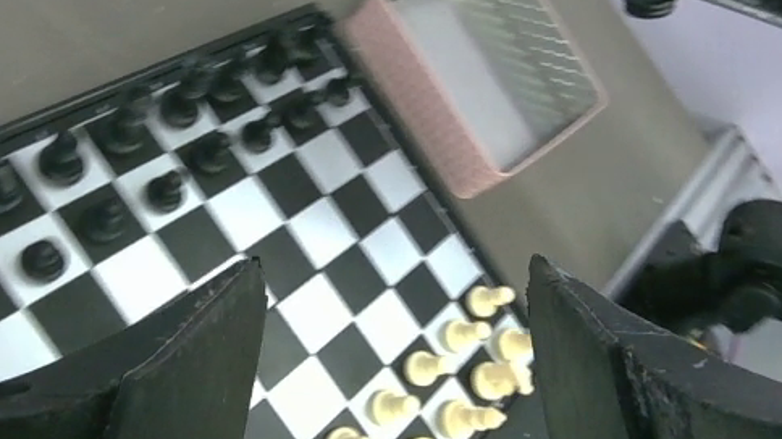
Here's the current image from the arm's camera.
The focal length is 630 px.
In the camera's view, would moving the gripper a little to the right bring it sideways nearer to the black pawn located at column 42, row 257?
no
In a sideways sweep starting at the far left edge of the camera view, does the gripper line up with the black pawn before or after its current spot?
before
